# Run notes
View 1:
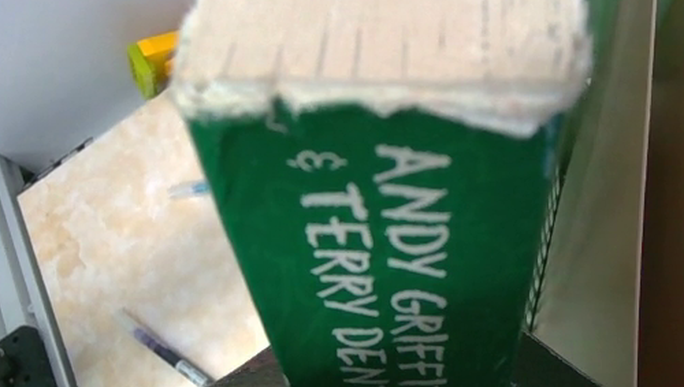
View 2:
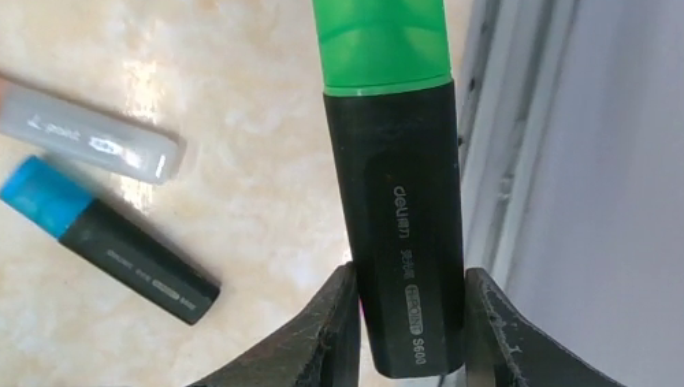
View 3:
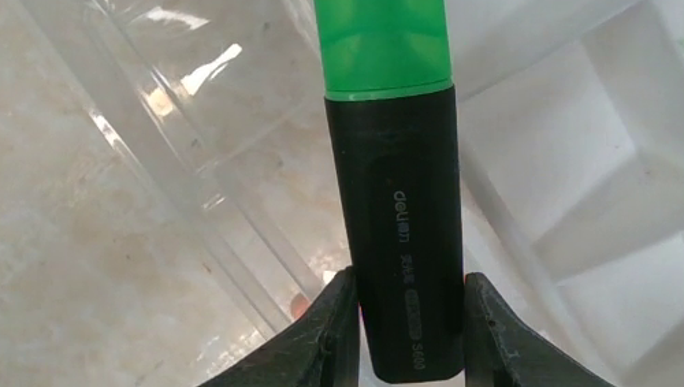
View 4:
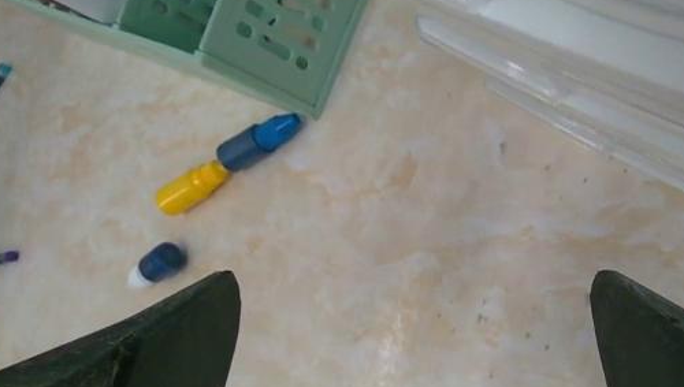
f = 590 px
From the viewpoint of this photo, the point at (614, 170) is 0.247 m away.
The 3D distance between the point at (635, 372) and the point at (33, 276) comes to 0.518 m.
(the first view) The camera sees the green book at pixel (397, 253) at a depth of 0.058 m.
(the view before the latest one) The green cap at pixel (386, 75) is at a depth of 0.115 m.
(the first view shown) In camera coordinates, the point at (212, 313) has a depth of 0.508 m.
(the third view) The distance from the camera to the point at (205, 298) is 0.393 m.
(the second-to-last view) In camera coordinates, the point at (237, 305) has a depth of 0.395 m.
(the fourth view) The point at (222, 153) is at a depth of 0.380 m.
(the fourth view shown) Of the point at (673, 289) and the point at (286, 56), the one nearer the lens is the point at (673, 289).
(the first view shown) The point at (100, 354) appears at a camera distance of 0.534 m.
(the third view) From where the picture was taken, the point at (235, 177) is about 0.384 m away.
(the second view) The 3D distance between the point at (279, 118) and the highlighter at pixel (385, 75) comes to 0.184 m.
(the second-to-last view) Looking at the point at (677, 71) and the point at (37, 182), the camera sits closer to the point at (677, 71).
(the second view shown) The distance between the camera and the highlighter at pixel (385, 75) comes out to 0.115 m.
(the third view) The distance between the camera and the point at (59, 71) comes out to 0.369 m.
